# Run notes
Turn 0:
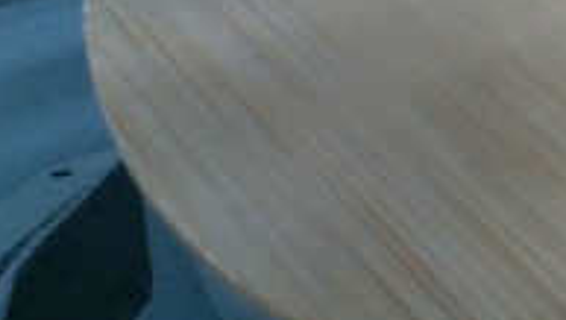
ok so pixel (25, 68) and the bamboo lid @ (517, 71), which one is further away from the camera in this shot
My answer is pixel (25, 68).
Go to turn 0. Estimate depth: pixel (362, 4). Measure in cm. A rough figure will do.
Depth: 5 cm.
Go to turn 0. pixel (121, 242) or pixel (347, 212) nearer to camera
The closer one is pixel (347, 212).
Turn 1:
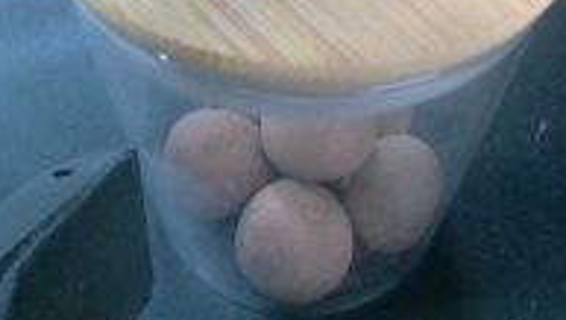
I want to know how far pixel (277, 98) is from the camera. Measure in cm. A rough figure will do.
The camera is 7 cm from pixel (277, 98).
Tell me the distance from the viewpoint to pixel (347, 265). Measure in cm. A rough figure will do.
Maybe 12 cm.
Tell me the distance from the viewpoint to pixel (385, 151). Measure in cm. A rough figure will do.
It's about 8 cm away.
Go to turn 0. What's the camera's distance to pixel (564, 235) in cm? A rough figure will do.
Estimated at 4 cm.
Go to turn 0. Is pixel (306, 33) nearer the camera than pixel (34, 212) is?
yes
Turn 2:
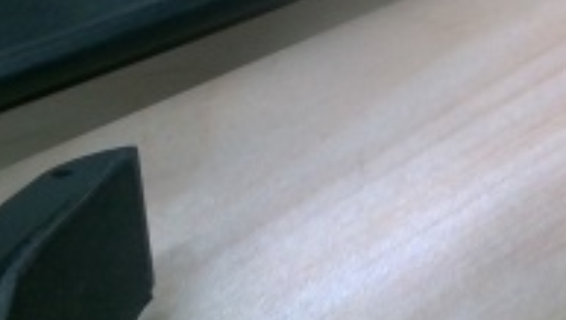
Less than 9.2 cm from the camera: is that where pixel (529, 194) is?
no
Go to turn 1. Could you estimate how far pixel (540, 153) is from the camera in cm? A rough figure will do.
Its depth is about 15 cm.
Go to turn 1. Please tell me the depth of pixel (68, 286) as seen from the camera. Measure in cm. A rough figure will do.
Close to 8 cm.
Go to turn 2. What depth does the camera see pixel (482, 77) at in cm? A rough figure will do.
Estimated at 13 cm.
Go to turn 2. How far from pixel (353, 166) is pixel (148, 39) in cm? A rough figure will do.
Around 4 cm.
